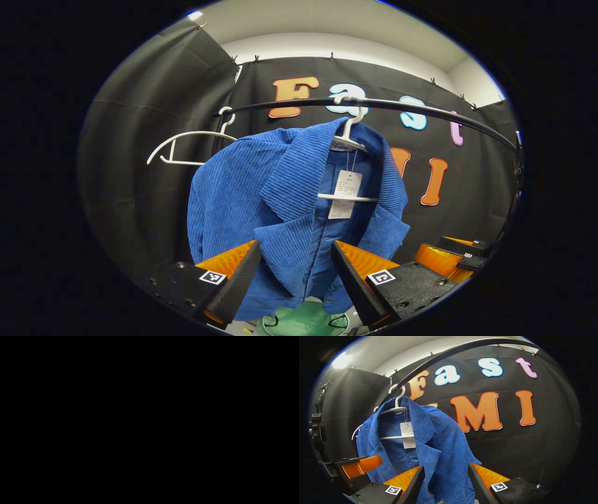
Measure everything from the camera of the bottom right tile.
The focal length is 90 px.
Prompt: What's farther from the viewpoint: the surface at column 451, row 410 or the surface at column 430, row 451?
Response: The surface at column 451, row 410 is the farther one.

Prompt: Looking at this photo, what's the depth of the surface at column 420, row 436?
Response: It's 214 millimetres away.

Prompt: Need depth of the surface at column 393, row 389 from the camera.
Response: I'd say 250 millimetres.

Prompt: Please compare the surface at column 402, row 453 and the surface at column 487, row 442 and say which is nearer to the camera.
Response: The surface at column 402, row 453, by the look of it.

